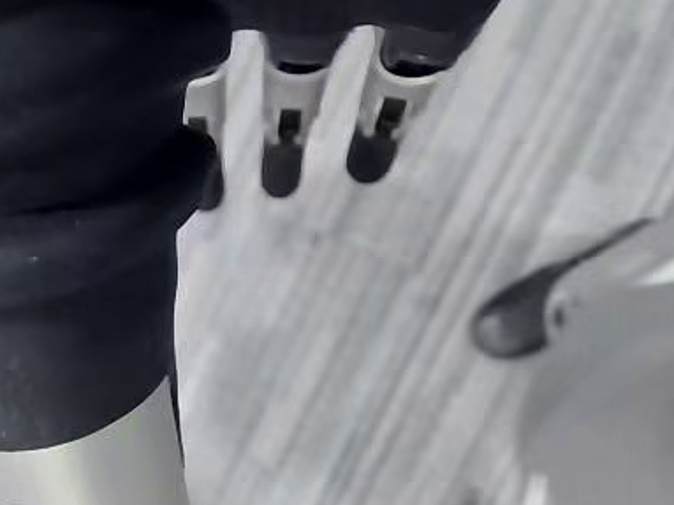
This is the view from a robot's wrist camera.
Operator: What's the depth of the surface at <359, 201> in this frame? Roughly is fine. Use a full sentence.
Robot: In camera coordinates, the surface at <359, 201> has a depth of 594 mm.
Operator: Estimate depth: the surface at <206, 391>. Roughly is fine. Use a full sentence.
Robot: The distance from the camera to the surface at <206, 391> is 603 mm.
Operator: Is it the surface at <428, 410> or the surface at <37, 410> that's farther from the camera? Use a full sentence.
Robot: Of the surface at <428, 410> and the surface at <37, 410>, the camera is farther from the surface at <428, 410>.
